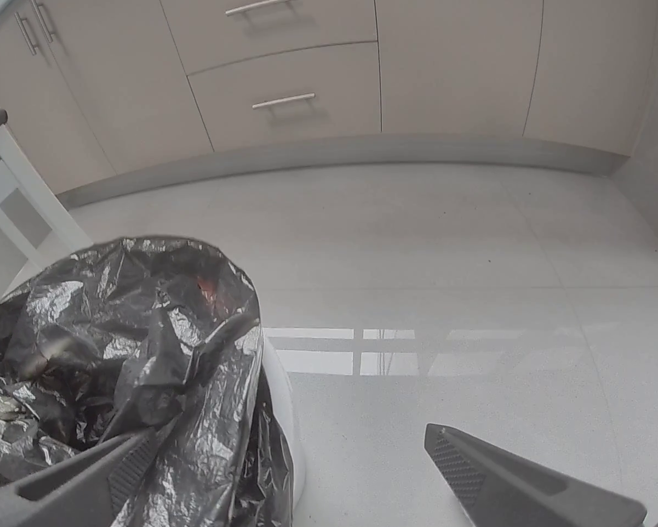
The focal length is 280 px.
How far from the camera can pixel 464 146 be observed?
0.74 metres

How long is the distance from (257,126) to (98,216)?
68.9cm

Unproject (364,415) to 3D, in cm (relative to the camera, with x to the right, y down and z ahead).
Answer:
(5.2, 20.3, 35.4)

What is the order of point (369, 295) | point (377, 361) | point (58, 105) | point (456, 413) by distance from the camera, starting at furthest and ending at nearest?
point (58, 105), point (369, 295), point (377, 361), point (456, 413)

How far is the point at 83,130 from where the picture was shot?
0.63m

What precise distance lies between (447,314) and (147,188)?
1003 millimetres

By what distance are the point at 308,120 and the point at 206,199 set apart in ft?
1.20

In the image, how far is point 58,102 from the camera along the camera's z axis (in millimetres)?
552

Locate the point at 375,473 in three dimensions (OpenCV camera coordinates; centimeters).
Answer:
(6.6, 25.8, 30.0)

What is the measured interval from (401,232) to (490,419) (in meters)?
0.39

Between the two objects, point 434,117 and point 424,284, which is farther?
point 434,117

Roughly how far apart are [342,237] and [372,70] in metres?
0.39

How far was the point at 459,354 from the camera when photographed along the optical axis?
15.94 inches

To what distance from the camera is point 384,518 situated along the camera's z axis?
0.851ft

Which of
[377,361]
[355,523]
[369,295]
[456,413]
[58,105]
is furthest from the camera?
[58,105]

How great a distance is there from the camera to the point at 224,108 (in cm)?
64.5

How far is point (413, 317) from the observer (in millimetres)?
457

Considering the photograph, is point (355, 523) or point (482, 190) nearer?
point (355, 523)

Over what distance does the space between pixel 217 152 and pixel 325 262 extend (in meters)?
0.50

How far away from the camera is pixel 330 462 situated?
313 millimetres

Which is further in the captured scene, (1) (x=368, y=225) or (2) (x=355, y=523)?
(1) (x=368, y=225)

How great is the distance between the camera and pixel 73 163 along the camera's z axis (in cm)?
70.8

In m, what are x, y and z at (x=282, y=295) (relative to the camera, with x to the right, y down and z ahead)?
(-0.083, 0.058, 0.509)
